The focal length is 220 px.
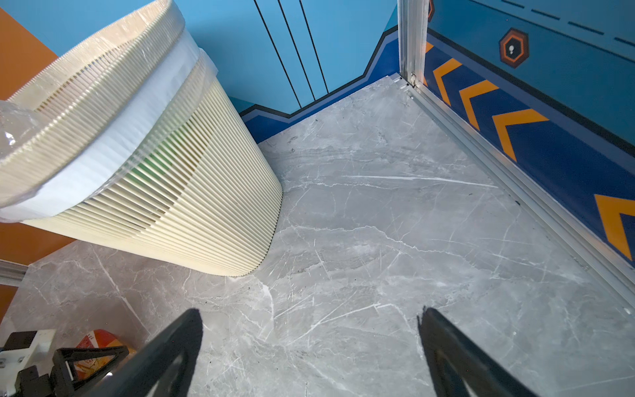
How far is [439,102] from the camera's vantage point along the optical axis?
0.486 metres

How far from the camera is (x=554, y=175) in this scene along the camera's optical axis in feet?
1.021

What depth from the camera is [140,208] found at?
0.205 meters

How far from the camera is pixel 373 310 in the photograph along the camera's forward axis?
0.960 ft

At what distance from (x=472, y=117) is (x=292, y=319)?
0.460 meters

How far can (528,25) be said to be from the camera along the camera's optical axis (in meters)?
0.268

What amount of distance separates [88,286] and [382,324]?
2.127 feet

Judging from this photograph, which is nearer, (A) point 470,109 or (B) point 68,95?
(B) point 68,95

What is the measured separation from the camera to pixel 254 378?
0.990 ft

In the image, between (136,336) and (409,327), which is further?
(136,336)

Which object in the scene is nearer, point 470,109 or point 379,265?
point 379,265

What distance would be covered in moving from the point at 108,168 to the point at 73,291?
57.9 cm

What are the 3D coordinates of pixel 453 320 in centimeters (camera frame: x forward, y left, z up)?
(26.0, -16.8, -14.0)

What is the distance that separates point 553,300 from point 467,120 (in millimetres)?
314

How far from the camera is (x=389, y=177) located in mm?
382

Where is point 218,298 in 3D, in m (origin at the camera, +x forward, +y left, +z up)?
(0.380, 0.156, -0.169)

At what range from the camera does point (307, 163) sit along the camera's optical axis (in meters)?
0.465

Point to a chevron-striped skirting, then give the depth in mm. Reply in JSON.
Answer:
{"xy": [515, 131], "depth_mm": 342}
